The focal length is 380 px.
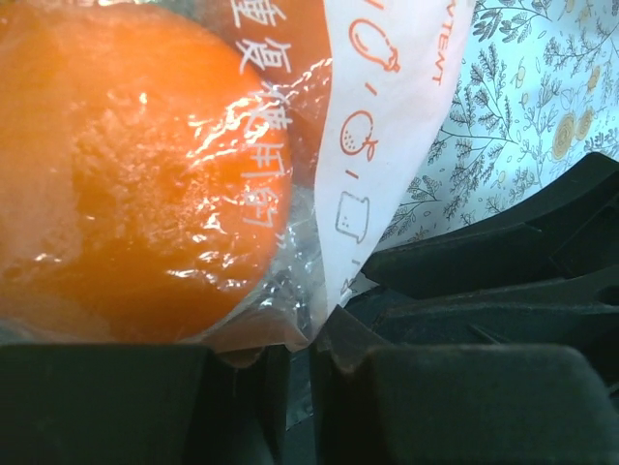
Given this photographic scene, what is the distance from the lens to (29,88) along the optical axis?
0.063 meters

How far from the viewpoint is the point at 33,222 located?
0.069 meters

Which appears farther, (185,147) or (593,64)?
(593,64)

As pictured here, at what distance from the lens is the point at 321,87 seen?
79mm

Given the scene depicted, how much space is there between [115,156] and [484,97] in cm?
22.8

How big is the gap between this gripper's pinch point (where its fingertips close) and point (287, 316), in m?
0.054

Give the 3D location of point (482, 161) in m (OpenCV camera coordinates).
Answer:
(0.120, -0.050, 0.251)

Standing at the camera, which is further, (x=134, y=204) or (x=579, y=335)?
(x=579, y=335)

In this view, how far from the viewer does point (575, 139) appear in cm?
33.5

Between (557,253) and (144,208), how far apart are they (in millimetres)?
181

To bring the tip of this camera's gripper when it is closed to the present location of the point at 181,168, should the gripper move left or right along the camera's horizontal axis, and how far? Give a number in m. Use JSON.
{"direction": "left", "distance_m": 0.022}

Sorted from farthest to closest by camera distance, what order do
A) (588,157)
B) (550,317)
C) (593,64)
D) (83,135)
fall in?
(593,64) → (588,157) → (550,317) → (83,135)

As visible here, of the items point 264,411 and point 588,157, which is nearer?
point 264,411

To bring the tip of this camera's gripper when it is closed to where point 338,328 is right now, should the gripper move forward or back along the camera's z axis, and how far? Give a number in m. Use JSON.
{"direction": "back", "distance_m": 0.060}

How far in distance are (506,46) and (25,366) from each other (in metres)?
0.276

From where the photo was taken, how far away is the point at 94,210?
7.1cm

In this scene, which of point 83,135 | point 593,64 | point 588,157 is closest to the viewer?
point 83,135

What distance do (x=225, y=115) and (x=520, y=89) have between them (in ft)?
0.825

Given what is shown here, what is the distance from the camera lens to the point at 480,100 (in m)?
0.228

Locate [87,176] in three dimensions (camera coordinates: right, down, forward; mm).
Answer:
(-39, -11, 69)

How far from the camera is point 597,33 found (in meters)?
0.295

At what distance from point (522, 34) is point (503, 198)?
0.364 ft

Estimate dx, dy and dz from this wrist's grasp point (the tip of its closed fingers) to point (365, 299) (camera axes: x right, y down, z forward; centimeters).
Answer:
(3.8, 1.9, 7.1)

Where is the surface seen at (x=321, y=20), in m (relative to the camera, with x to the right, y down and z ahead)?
(0.004, -0.043, 0.075)

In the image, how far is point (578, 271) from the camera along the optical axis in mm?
161

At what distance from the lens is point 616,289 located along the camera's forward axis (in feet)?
0.430
